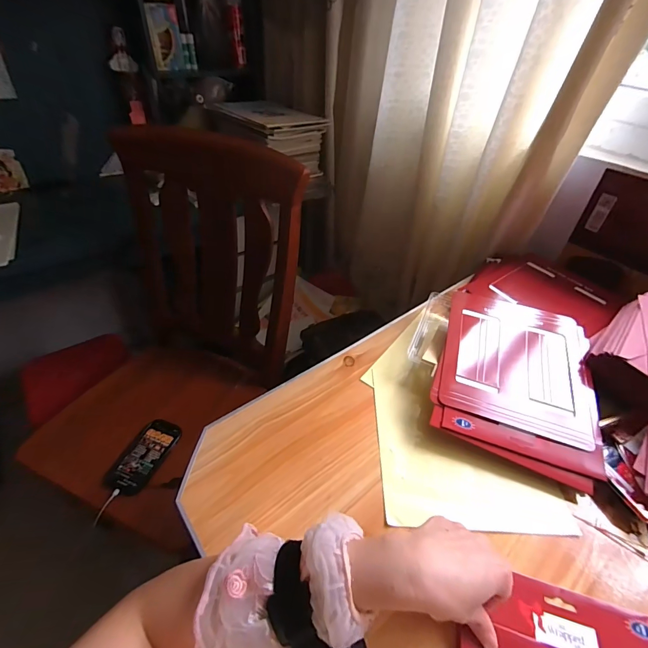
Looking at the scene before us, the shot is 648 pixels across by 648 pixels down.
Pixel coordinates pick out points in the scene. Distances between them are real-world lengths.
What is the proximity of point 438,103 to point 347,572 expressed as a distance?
2.850 ft

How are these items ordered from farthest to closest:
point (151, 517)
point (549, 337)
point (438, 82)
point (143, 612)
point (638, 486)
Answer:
point (438, 82)
point (151, 517)
point (549, 337)
point (638, 486)
point (143, 612)

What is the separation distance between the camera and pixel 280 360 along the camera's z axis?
0.863 meters

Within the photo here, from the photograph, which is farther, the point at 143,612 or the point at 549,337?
the point at 549,337

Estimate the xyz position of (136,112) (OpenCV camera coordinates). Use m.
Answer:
(-0.542, -0.609, 1.031)

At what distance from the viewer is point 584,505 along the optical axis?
0.425 meters

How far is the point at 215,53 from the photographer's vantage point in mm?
1022

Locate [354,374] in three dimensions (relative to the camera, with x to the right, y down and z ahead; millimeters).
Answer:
(45, 77, 539)

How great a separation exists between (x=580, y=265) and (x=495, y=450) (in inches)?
22.06

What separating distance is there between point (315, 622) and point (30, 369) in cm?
107.4

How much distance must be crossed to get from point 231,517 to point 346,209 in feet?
3.265

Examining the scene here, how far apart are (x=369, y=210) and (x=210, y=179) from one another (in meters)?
0.517

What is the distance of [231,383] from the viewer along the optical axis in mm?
897

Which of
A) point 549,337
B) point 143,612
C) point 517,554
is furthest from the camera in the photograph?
point 549,337

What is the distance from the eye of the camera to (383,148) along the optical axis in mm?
965

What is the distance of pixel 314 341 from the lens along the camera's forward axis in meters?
1.091

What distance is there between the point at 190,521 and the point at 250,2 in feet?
4.270

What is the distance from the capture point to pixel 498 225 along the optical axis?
0.744m

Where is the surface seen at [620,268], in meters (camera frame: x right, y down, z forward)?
(0.585, -0.110, 0.704)

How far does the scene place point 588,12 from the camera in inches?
22.22

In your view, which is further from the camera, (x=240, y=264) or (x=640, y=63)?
(x=640, y=63)

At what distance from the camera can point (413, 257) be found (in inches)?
38.93
